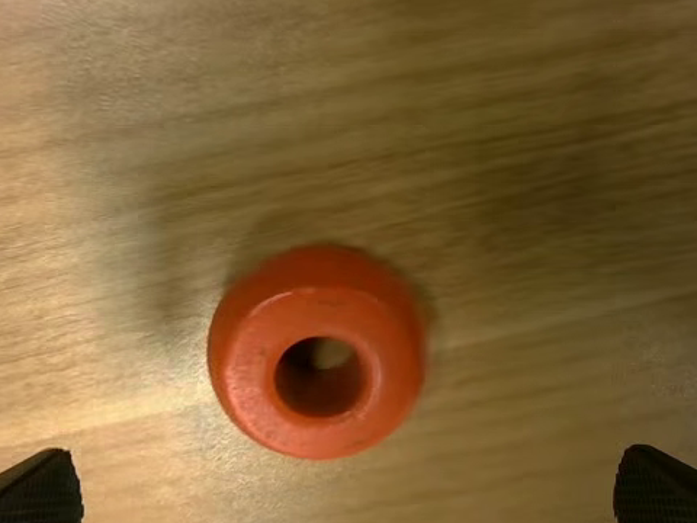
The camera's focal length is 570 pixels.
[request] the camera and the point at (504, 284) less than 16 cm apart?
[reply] yes
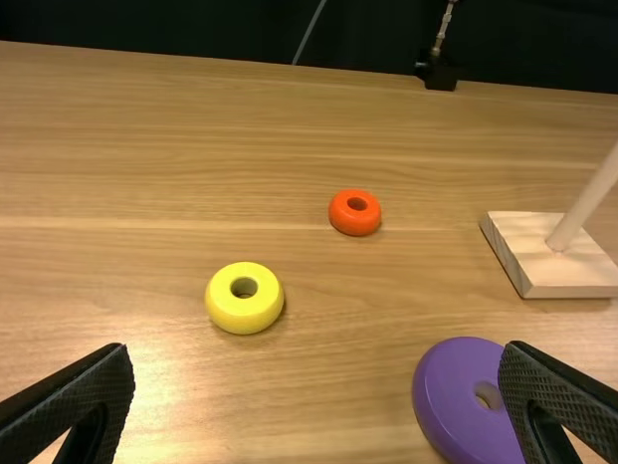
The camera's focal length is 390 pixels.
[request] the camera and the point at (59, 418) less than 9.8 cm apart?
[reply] yes
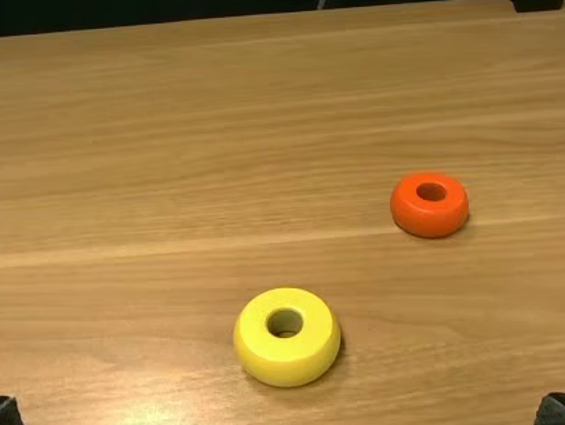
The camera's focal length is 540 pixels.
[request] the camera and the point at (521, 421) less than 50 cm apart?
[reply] yes
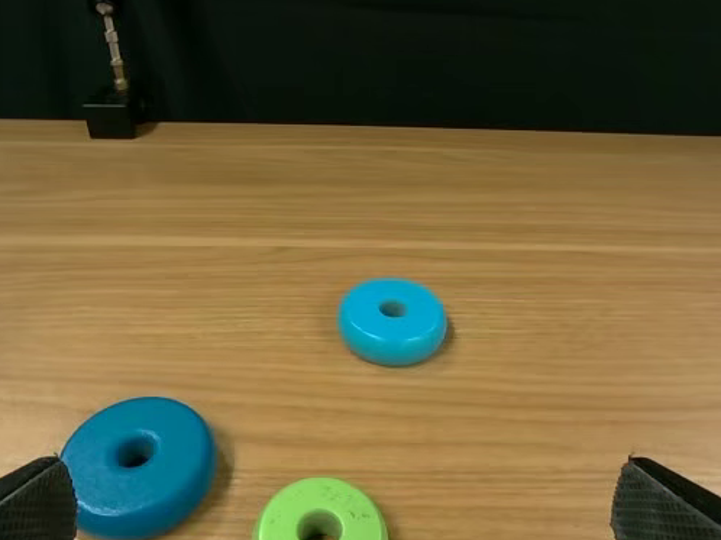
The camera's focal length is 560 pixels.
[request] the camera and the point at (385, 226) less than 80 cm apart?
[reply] yes
